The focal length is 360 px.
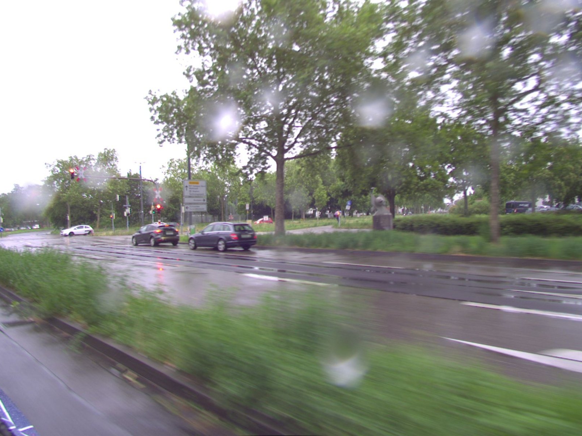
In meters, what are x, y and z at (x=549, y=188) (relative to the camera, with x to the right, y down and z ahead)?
(28.13, -3.12, 40.01)

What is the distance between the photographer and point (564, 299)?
6.83 metres

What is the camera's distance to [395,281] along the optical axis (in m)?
9.27

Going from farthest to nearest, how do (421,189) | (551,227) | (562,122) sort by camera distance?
(421,189), (551,227), (562,122)

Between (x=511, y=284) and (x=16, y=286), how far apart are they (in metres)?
14.1

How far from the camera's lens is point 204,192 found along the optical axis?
30729 millimetres

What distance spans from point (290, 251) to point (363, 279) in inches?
375

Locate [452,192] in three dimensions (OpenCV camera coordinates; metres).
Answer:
(16.30, -2.54, 37.05)

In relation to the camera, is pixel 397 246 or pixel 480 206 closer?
pixel 397 246

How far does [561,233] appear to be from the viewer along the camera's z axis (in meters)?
19.5

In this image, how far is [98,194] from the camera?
6237 cm

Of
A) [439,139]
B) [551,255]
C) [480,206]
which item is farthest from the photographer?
[480,206]

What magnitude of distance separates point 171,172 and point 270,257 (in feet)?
173

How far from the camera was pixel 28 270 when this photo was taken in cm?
820

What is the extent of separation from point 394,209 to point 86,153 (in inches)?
1185

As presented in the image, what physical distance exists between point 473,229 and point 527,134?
7082 mm

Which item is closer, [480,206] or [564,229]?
[564,229]

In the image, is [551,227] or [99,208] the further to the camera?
[99,208]

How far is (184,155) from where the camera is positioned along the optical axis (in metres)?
26.7

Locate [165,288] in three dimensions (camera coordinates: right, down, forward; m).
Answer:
(-11.59, 6.29, 33.19)

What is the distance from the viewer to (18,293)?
7.52 m

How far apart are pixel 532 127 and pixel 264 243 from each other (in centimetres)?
1400

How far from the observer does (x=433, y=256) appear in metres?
14.0
